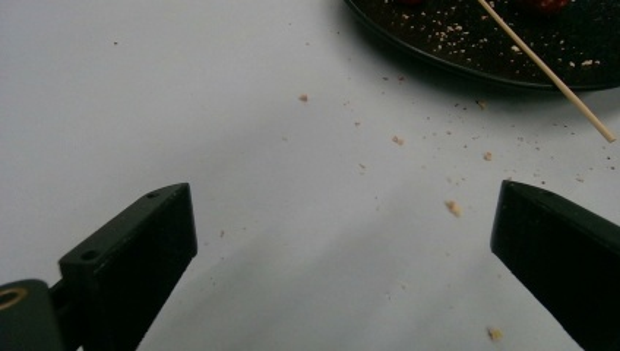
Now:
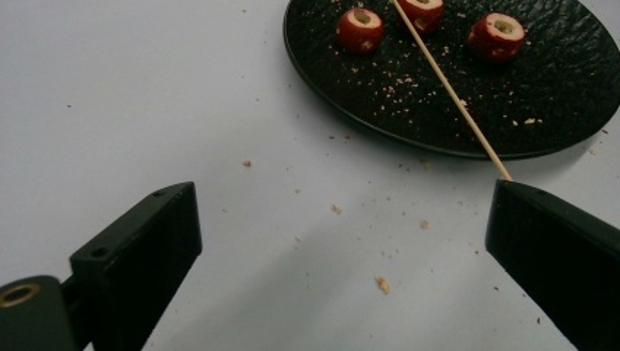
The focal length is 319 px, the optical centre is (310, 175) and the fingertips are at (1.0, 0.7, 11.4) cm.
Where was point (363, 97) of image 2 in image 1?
[419, 37]
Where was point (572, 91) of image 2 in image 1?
out of view
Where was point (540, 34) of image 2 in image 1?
out of view
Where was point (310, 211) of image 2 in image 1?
[372, 142]
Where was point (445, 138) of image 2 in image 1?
[507, 72]
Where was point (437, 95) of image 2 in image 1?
[488, 42]
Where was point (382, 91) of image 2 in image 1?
[435, 35]
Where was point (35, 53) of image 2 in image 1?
out of view
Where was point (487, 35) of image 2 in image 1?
out of view
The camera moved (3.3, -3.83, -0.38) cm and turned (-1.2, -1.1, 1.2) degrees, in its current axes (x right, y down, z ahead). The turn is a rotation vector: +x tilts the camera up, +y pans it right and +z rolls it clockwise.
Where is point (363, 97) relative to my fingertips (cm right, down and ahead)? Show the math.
Match in image 1: (419, 37)
Lens distortion: small
Corrected for the turn = (419, 37) rotated by (1.2, 1.1, -1.2) degrees = (424, 26)
Disparity in y = 26 − 97 = -71 px
Pixels from centre = 26 − 175 = -149 px
Depth = (focal length × move down − pixels from centre × move ahead) ÷ disparity = (319 × (-3.83) − (-149) × (-0.38)) ÷ (-71) = (-1221.77 − 56.62) ÷ (-71) = -1278.39 ÷ (-71) = 18.0 cm
Right of the camera = (x − centre x) × depth ÷ focal length = (363 − 310) × 18.0 ÷ 319 = 3.0 cm
Down from the camera = (y − centre y) × depth ÷ focal length = (97 − 175) × 18.0 ÷ 319 = -4.4 cm
Offset = (right, down, depth) − fingertips = (3.0, -4.4, 18.0) − (1.0, 0.7, 11.4) = (2.0, -5.1, 6.6) cm
Between the fingers? no
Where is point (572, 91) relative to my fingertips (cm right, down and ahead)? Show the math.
Match in image 1: out of view, so can't triangulate
Depth by eye ≈ 18.4 cm
Right of the camera ≈ 15.3 cm
Down from the camera ≈ -4.9 cm
Offset = (right, down, depth) − fingertips = (15.3, -4.9, 18.4) − (1.0, 0.7, 11.4) = (14.3, -5.6, 7.0) cm
Between the fingers? no
